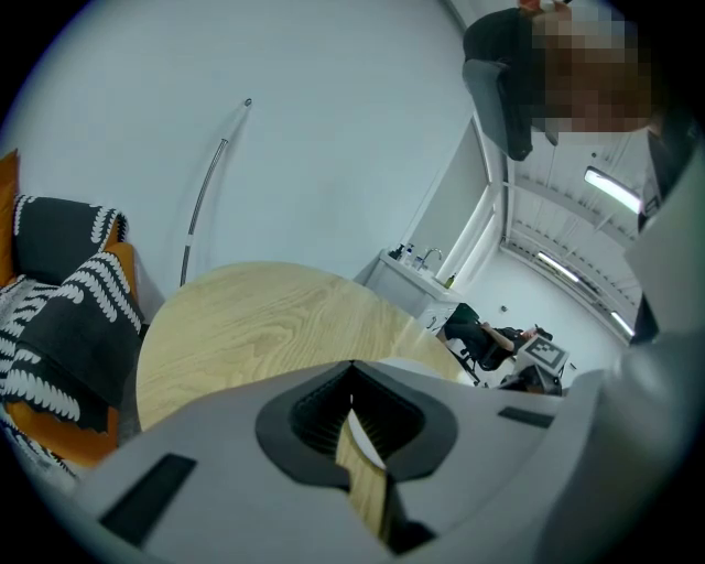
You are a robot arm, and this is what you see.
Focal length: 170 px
Work out how far the surface at (x=445, y=196) is from the camera's viewpoint. [cm] Tell me briefly. Answer: The surface at (x=445, y=196) is at a depth of 145.4cm.
Under 40cm from the camera, the table at (x=253, y=320)? Answer yes or no. Not visible? Then just say "NOT_FOUND". Answer: Yes
Is the surface at (x=220, y=349) less than 37cm out from the lens? Answer yes or no. Answer: Yes
